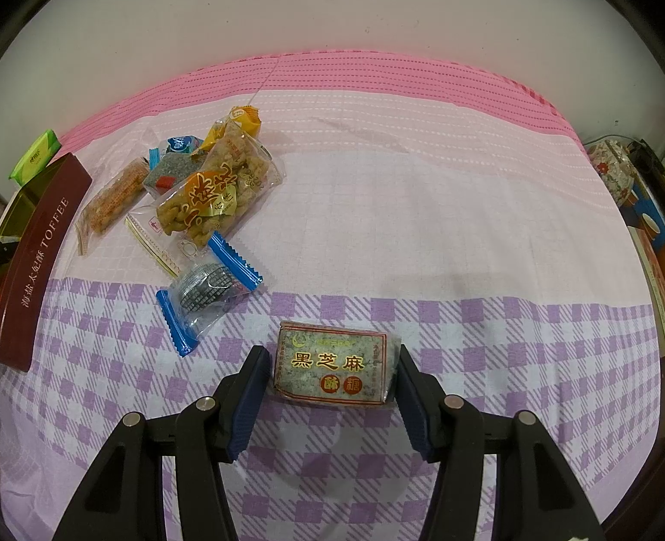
viewer distance to the point at (282,327) ... 0.106 meters.
line length the blue-edged packet located at (208,289) to the point at (502,335) ... 0.159 meters.
depth to the grey black-sesame candy block located at (333,366) ... 0.099 meters.
the blue-edged packet located at (208,289) depth value ... 0.120 meters.
measured depth of the point at (444,242) ... 0.152 meters.
